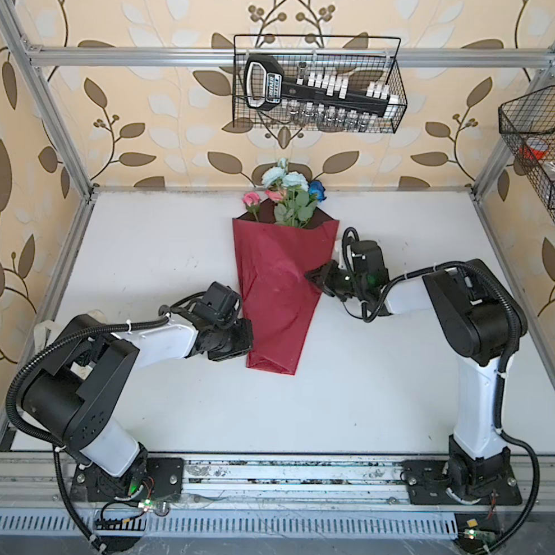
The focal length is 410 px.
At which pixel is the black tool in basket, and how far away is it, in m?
(266, 86), 0.877 m
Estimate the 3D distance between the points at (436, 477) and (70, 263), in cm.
95.4
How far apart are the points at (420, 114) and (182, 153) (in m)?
0.648
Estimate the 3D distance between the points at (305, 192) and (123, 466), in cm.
78.2
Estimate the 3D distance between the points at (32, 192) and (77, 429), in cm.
72.1
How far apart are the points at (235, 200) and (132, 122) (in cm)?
35.3
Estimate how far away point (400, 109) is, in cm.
85.1
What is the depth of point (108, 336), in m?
0.512
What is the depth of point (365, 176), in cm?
123.5
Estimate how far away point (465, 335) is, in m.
0.553
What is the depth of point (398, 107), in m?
0.848
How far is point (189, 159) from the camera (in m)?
1.191
